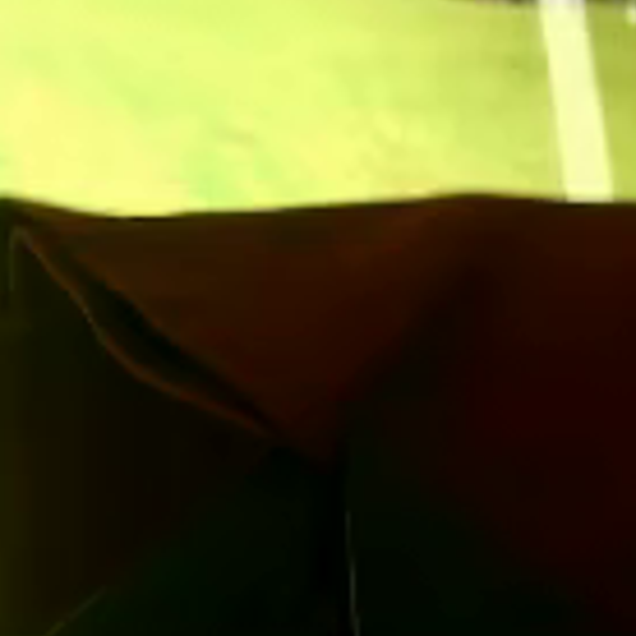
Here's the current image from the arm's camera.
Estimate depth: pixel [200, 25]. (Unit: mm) Approximately 346 mm.
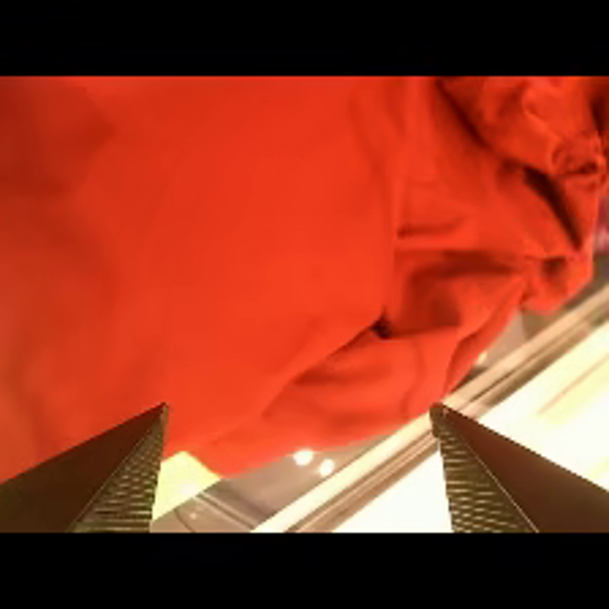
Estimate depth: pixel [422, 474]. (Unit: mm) Approximately 420 mm.
